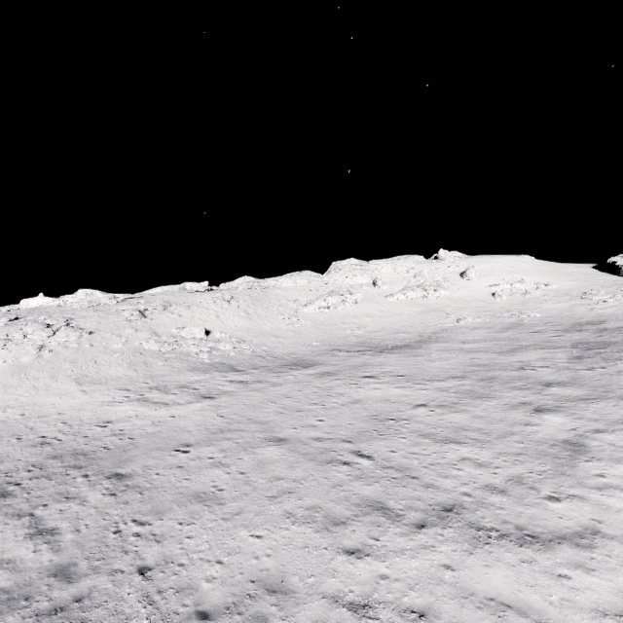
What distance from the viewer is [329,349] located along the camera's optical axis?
1329 inches

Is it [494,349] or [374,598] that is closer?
[374,598]

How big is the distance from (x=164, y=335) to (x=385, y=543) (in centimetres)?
3104

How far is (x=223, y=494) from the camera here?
438 inches

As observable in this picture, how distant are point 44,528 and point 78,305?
38.3m

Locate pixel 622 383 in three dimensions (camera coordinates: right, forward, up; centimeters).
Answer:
(1811, 1814, -417)

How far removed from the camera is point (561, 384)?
62.0ft

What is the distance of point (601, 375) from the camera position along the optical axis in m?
19.5

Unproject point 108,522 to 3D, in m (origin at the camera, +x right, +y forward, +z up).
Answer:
(-6.49, 9.95, -6.73)

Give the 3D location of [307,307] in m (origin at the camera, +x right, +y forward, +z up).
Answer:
(-0.68, 48.59, 0.68)

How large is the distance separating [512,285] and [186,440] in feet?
190

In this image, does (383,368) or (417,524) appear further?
(383,368)

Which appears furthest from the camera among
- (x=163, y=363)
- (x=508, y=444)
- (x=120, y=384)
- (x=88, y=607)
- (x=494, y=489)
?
(x=163, y=363)

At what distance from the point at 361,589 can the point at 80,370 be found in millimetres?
26880

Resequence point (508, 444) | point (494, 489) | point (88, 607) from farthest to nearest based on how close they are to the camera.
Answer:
point (508, 444), point (494, 489), point (88, 607)

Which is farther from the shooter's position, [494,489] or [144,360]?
[144,360]

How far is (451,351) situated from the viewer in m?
28.9

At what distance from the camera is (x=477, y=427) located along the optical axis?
15156 mm

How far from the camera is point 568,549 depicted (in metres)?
8.73

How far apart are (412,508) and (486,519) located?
223 cm

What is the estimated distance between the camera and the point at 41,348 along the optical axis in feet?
93.6

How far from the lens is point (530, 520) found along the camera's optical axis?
9.77m

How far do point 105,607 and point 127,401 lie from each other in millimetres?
15539
